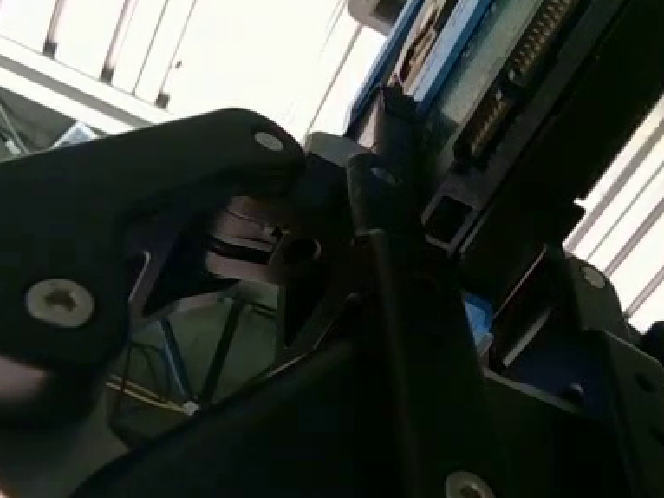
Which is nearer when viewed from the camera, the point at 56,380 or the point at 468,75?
the point at 56,380

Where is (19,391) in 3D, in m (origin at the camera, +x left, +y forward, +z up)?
(0.029, 0.067, -0.013)

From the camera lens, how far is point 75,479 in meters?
0.07

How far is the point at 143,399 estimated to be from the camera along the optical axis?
5.613 ft

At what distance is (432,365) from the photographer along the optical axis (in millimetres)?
79

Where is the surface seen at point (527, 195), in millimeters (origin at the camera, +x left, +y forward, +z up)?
(-35, 120, 10)

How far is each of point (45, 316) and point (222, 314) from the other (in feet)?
5.07

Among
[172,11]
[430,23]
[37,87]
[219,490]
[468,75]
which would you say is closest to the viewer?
[219,490]

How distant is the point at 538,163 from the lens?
0.381ft

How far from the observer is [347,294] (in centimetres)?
9.6

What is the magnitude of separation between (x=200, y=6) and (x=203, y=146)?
1.258ft

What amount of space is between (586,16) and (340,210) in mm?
51

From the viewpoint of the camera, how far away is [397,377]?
7.6 cm

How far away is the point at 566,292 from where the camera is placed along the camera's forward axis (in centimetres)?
11.6

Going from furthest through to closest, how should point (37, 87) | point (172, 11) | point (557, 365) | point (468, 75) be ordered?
point (37, 87)
point (172, 11)
point (468, 75)
point (557, 365)

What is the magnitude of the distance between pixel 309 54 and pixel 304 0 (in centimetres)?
3.6

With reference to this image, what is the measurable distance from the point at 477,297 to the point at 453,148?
0.03 meters

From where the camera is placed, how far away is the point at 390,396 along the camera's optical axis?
0.245 feet

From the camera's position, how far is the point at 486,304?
0.429 feet

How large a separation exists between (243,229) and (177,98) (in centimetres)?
40.3

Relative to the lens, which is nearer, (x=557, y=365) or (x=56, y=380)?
(x=56, y=380)

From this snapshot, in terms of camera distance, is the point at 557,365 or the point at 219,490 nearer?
the point at 219,490

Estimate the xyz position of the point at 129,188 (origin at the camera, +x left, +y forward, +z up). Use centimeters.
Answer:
(2.5, 9.0, 0.8)
